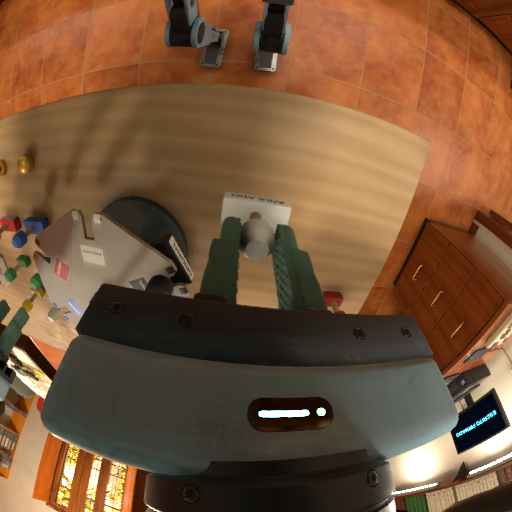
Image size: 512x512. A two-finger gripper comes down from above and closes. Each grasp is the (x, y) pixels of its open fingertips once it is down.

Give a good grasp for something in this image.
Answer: [[24, 143], [33, 181]]

